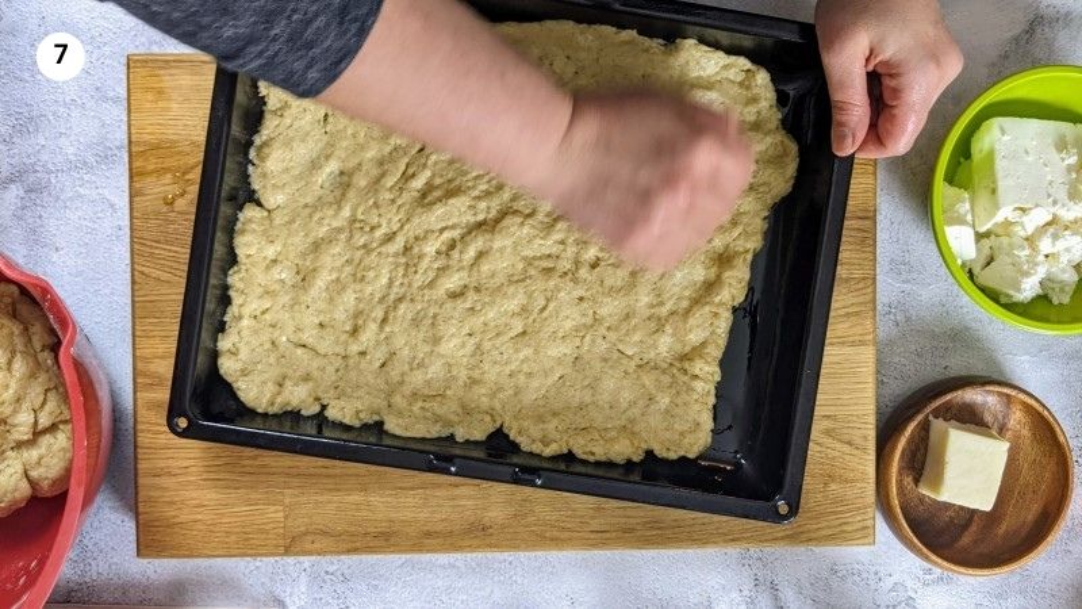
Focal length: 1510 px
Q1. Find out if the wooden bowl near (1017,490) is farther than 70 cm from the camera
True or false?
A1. true

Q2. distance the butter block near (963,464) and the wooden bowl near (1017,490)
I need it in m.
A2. 0.058

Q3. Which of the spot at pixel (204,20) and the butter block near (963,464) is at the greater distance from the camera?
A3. butter block near (963,464)

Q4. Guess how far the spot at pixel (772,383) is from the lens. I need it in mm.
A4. 935

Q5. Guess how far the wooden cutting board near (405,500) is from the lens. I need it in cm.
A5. 97.9

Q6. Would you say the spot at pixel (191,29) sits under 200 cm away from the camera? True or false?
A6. true

